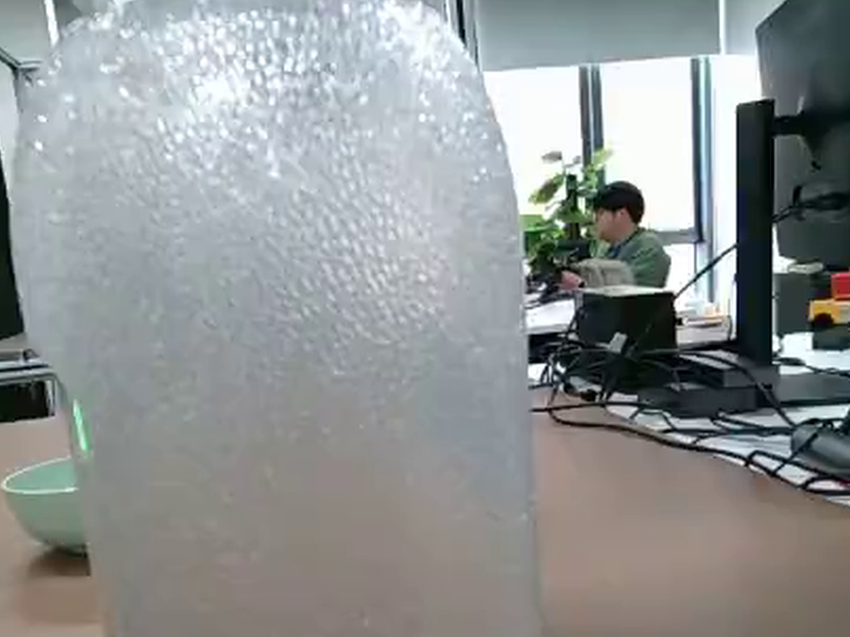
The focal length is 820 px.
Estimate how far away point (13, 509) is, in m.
0.574
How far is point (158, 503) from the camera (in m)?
0.123
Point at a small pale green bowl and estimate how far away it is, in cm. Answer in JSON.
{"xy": [41, 509], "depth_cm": 55.7}
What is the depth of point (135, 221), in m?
0.112
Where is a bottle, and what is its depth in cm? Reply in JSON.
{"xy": [266, 230], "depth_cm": 11.3}
